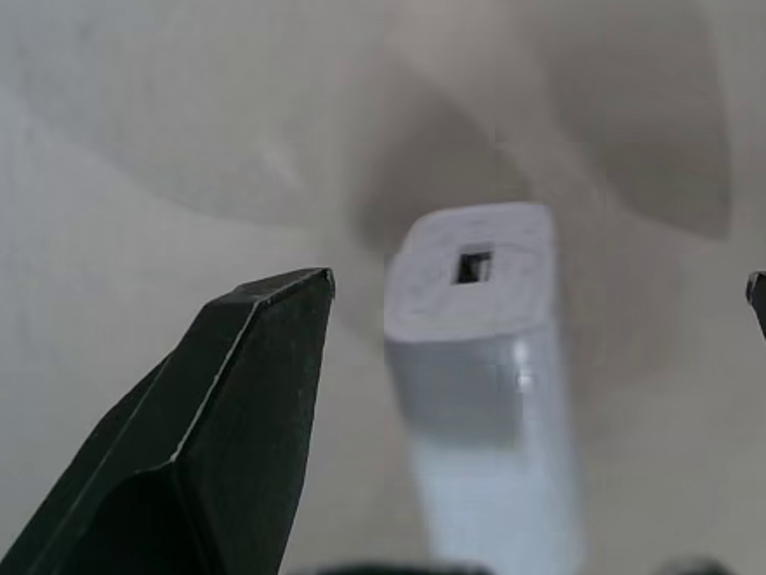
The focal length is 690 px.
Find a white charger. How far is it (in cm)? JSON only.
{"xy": [480, 384], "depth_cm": 9.0}
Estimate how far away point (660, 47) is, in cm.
10.2
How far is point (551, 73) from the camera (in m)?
0.104
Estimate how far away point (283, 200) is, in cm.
11.3
